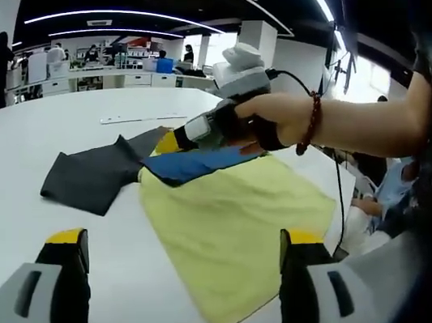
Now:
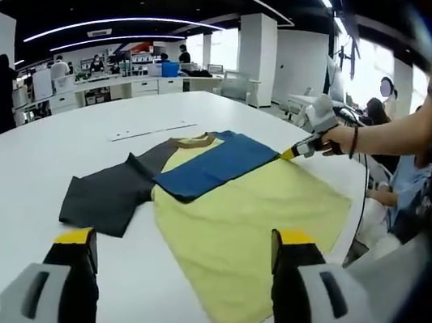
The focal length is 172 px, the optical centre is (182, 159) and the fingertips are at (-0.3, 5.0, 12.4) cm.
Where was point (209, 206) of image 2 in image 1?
[197, 191]
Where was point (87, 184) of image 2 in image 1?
[73, 161]
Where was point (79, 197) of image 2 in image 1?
[64, 173]
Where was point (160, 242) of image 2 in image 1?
[144, 223]
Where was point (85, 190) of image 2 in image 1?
[71, 167]
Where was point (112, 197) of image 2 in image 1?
[98, 175]
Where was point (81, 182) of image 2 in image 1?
[68, 159]
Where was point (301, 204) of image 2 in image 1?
[290, 200]
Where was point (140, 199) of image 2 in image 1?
[126, 180]
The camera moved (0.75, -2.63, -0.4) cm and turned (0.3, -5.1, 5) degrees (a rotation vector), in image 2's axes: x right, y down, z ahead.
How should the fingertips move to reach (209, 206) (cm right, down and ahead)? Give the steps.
In image 1: (197, 191)
Lens distortion: small
Without the rotation = (197, 191) rotated by (-0.3, 5.1, -5) degrees = (215, 190)
Disparity in y = 190 - 206 = -16 px
Pixels from centre = 190 - 159 = 31 px
Depth = (focal length · move down - pixels from centre · move ahead) / disparity = (172 · (-2.63) - 31 · (-0.4)) / (-16) = (-452.36 - (-12.4)) / (-16) = -439.96 / (-16) = 27.5 cm
Right of the camera ≈ 4.6 cm
Down from the camera ≈ 7.7 cm
From the fingertips = (right, down, depth) - fingertips = (4.6, 7.7, 27.5) - (-0.3, 5.0, 12.4) = (4.9, 2.7, 15.1) cm
Between the fingers? no
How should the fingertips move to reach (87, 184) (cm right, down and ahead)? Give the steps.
In image 1: (73, 161)
Lens distortion: too large to triangulate
Depth ≈ 29.2 cm
Right of the camera ≈ -18.3 cm
Down from the camera ≈ 4.8 cm
From the fingertips = (right, down, depth) - fingertips = (-18.3, 4.8, 29.2) - (-0.3, 5.0, 12.4) = (-18.0, -0.2, 16.8) cm
Between the fingers? no
